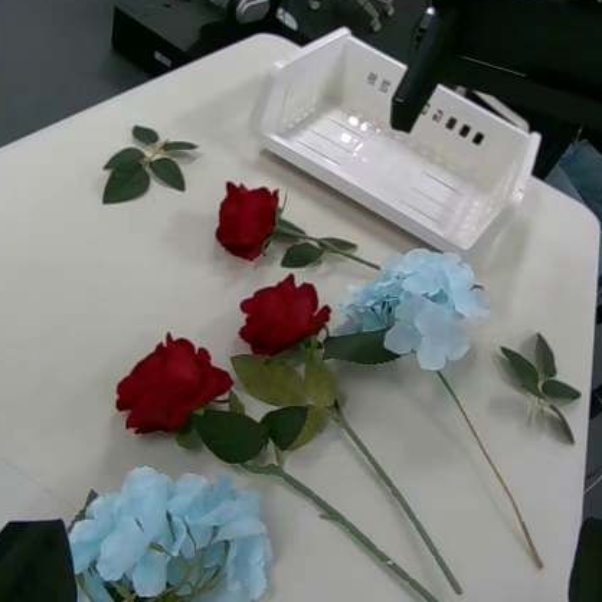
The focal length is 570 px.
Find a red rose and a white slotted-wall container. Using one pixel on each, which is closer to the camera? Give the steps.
Red rose: at (166, 389), depth ~ 42.3 cm
White slotted-wall container: at (461, 174), depth ~ 92.2 cm
Compare the depths: 42.3 < 92.2
Closer: red rose
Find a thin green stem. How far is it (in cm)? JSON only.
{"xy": [336, 415], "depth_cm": 52.8}
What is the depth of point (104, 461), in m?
0.43
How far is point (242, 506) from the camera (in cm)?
38.7
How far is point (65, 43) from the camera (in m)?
2.22
